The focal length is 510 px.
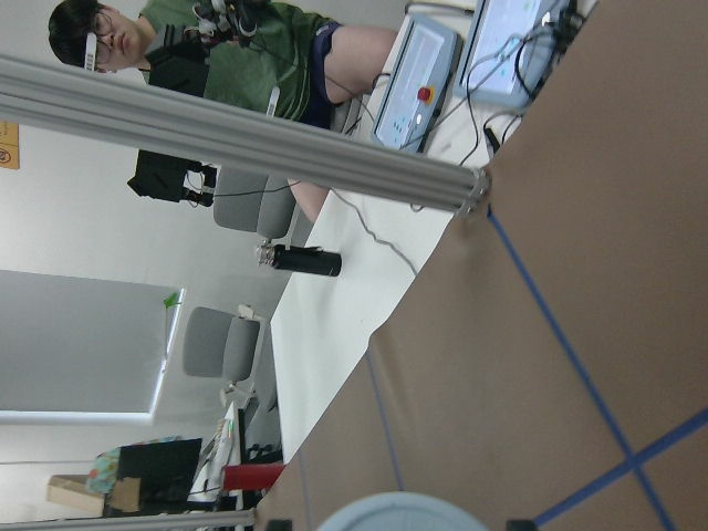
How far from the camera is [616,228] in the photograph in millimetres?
517

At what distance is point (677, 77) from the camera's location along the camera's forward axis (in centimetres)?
47.6

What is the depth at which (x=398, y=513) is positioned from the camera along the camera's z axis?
22.8 cm

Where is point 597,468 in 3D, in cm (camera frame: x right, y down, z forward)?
(23.8, 20.1, 50.1)

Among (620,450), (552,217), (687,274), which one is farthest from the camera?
(552,217)

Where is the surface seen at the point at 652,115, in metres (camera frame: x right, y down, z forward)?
(0.289, -0.144, 0.496)

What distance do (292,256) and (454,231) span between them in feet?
2.188

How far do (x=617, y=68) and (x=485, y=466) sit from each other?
0.488 m

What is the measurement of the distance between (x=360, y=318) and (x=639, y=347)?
839mm

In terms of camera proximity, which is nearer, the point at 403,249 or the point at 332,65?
the point at 403,249

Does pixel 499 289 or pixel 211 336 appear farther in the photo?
pixel 211 336

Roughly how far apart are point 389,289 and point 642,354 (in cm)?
70.3

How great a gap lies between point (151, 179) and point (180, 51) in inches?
13.98

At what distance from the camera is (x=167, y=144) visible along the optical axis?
553 millimetres

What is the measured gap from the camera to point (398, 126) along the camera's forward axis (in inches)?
44.96

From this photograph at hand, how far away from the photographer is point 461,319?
72.9 centimetres

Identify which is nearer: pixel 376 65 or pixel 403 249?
pixel 403 249

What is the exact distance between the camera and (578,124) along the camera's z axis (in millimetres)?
578

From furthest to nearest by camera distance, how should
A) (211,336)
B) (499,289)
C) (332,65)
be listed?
(211,336) → (332,65) → (499,289)

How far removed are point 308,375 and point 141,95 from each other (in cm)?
114.4

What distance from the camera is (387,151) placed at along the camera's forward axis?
24.97 inches

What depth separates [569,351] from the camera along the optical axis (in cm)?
55.1

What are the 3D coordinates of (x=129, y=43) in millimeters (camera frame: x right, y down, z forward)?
(-655, -641, 1485)
